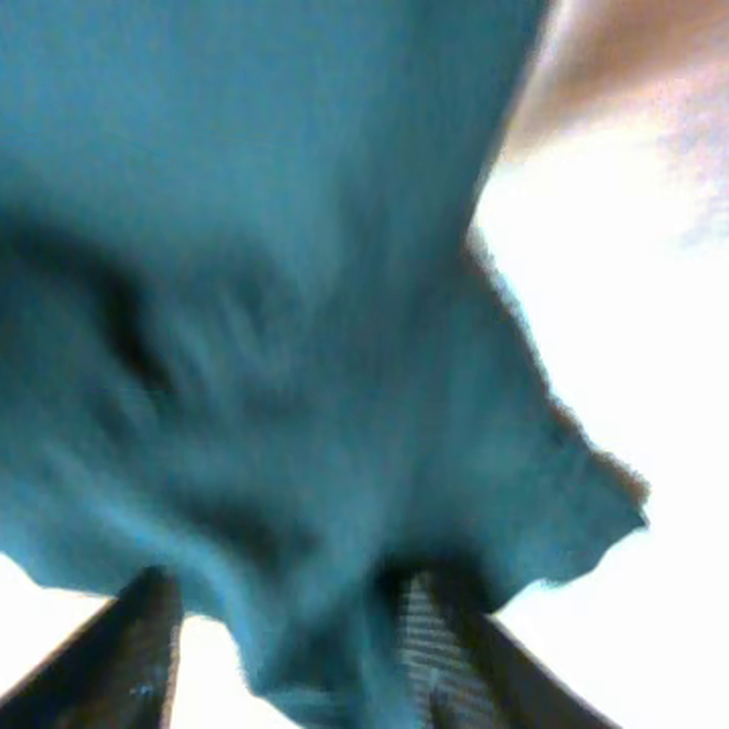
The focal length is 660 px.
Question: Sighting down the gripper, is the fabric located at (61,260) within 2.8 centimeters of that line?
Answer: No.

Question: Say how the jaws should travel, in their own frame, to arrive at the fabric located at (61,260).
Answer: Left 5.0 centimeters, then up 3.2 centimeters, then forward 6.6 centimeters.

